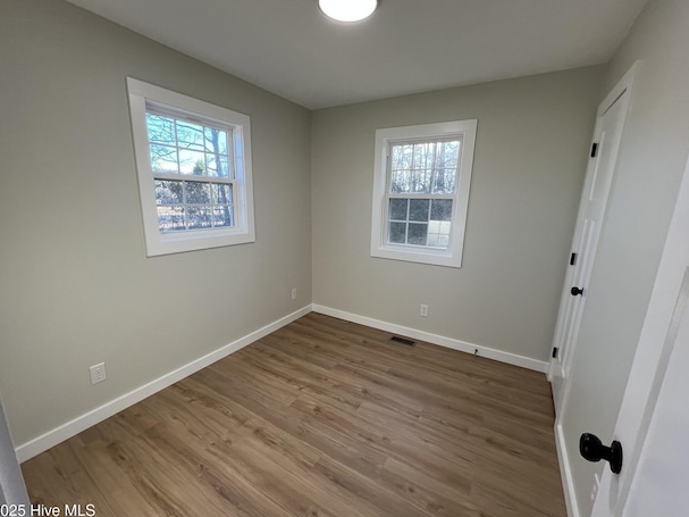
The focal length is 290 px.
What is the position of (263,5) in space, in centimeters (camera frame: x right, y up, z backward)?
(-43, 134, -156)

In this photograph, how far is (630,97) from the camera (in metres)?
1.41

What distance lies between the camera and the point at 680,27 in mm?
1038

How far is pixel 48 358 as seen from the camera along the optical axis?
1.65m

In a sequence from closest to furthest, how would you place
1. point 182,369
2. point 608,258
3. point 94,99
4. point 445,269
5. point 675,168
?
point 675,168
point 608,258
point 94,99
point 182,369
point 445,269

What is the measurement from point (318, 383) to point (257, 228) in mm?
1549

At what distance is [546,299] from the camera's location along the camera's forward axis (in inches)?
97.3

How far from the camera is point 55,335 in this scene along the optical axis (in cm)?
166

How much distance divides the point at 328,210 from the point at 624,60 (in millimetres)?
2566

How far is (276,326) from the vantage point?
3.27 meters

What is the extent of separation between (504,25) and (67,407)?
342 centimetres

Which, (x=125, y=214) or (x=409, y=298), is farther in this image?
(x=409, y=298)

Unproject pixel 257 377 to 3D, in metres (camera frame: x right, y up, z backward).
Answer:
(-0.72, -0.99, -2.39)

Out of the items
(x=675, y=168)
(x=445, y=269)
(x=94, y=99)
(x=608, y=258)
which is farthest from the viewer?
(x=445, y=269)

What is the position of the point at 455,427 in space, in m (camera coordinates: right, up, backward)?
(0.74, -1.12, -1.91)

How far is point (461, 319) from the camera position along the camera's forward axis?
286 centimetres

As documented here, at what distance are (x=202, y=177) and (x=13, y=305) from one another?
138 centimetres

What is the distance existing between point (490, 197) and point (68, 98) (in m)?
2.98

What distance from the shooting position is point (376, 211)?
3.14 meters

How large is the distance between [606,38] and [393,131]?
1567mm

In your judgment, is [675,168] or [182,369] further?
[182,369]

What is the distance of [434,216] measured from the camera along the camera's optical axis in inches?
115

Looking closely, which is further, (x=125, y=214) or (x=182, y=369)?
(x=182, y=369)
